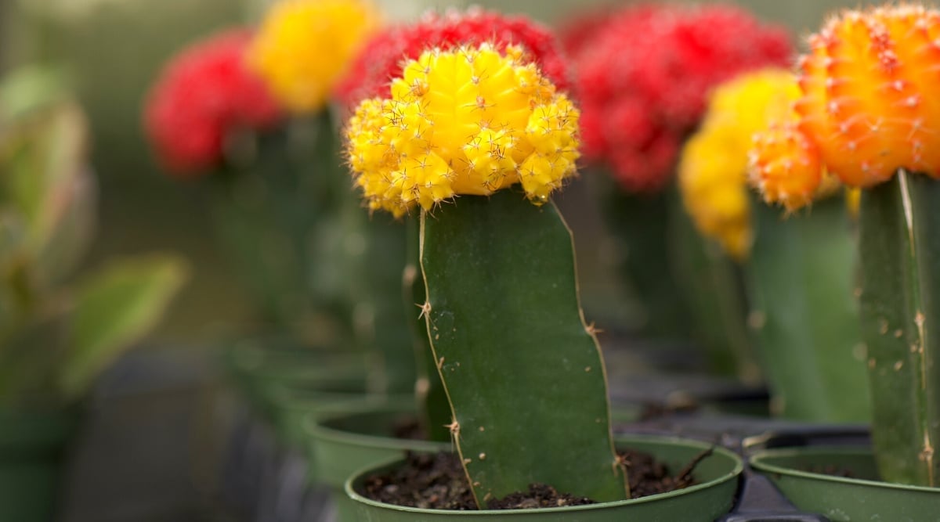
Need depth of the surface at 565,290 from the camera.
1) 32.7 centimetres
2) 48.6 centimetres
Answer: 1
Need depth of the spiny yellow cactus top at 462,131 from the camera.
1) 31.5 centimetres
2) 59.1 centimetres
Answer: 1
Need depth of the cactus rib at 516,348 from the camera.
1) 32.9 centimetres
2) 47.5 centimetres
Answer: 1
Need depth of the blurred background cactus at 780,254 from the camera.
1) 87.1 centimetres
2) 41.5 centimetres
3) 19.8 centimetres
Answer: 2
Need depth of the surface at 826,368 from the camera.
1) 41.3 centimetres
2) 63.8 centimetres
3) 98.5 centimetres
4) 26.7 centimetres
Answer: 1
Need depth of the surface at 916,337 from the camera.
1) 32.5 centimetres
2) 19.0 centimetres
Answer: 1
